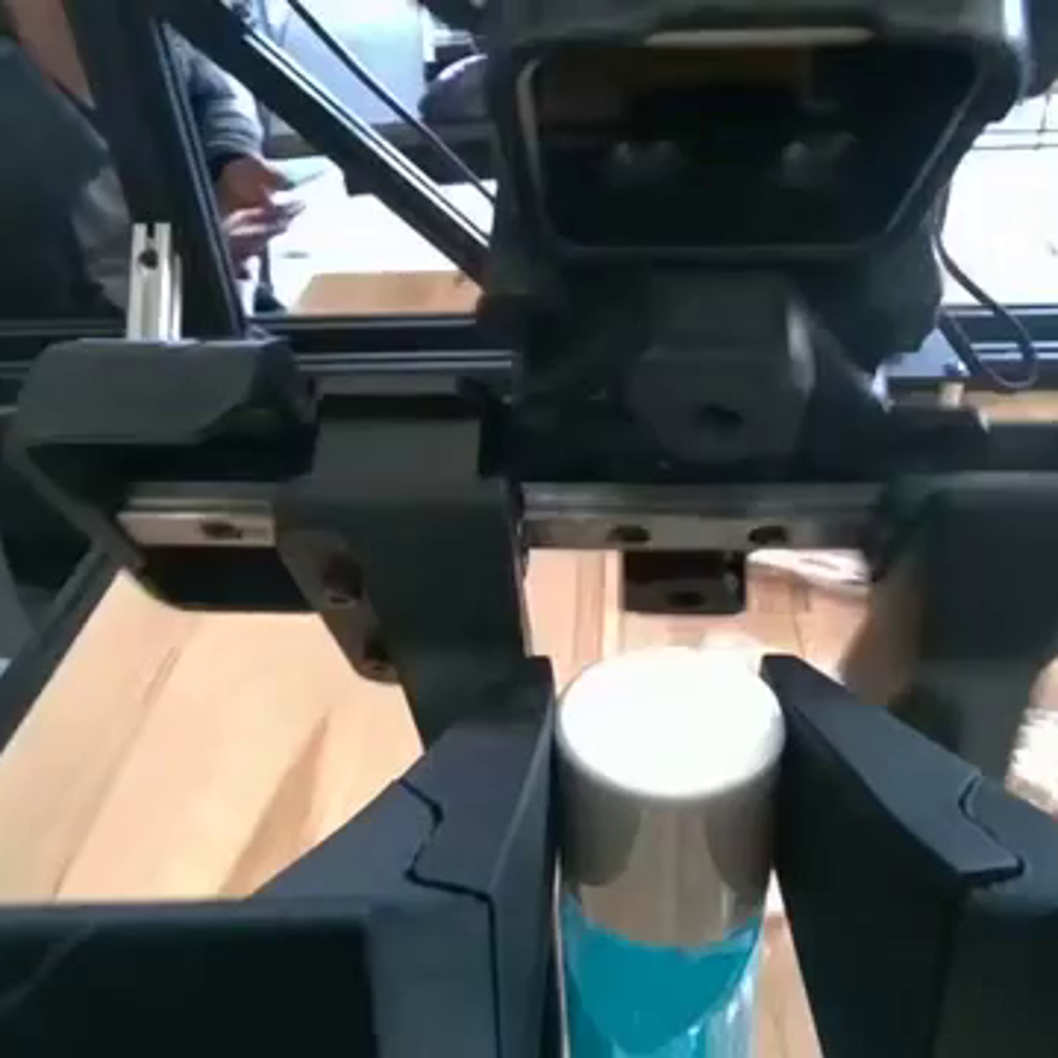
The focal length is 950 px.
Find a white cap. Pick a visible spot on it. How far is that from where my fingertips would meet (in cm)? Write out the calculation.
Where the fingertips would meet: at (668, 689), depth ≈ 10.9 cm
White cap: at (671, 733), depth ≈ 8.8 cm
Ahead = object depth - fingertip depth = 8.8 - 10.9 = -2.1 cm
Right of the fingertips ≈ -0.2 cm
Down from the fingertips ≈ 0.1 cm
Distance = √(ahead² + right² + down²) = √((-2.1)² + (-0.2)² + 0.1²) = 2.1 cm
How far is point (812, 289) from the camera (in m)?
0.13
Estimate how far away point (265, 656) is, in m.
0.39
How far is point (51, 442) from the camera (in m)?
0.12
